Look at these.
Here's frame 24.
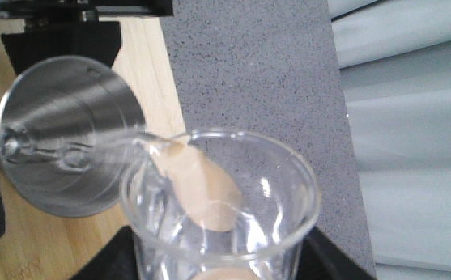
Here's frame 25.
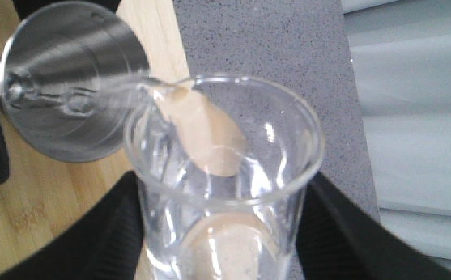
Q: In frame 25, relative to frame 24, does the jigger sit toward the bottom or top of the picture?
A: Top
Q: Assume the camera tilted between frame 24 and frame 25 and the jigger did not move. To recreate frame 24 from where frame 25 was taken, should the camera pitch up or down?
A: Up
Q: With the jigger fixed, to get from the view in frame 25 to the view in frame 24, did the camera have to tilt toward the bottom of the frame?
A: No
